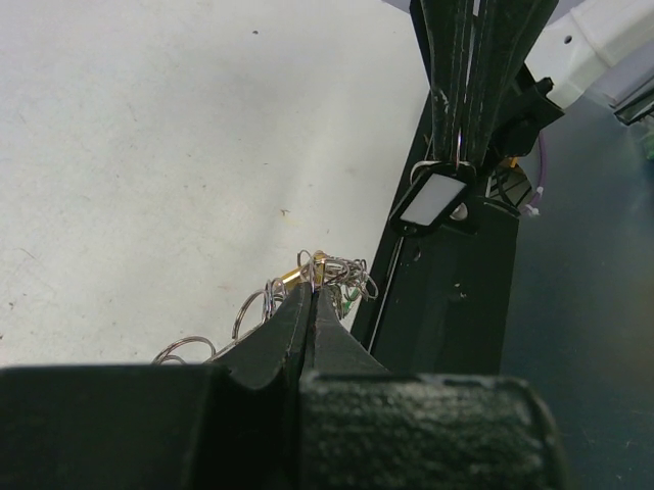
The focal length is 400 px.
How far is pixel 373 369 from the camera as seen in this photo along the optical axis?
7.7 cm

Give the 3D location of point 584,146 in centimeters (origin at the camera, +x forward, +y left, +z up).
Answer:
(59.7, -39.0, 15.5)

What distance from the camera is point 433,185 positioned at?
0.15m

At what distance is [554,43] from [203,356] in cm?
41.0

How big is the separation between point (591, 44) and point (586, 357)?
32.1cm

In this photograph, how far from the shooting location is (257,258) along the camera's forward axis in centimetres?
39.3

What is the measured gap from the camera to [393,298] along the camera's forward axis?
0.41 meters

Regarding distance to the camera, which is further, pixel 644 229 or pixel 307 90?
pixel 644 229

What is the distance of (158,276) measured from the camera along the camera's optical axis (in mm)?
361

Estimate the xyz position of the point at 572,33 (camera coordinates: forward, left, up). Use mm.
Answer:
(334, -208, 182)

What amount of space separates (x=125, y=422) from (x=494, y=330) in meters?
0.45

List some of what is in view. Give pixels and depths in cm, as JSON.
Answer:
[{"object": "black-framed key tag", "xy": [429, 199], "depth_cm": 16.2}]

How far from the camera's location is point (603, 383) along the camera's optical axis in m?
0.43

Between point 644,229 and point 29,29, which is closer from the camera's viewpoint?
point 29,29

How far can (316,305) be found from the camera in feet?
0.39

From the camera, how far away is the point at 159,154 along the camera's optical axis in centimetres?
41.1

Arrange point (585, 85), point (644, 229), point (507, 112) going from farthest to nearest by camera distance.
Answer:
1. point (644, 229)
2. point (507, 112)
3. point (585, 85)

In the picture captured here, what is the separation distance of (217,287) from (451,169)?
274 mm
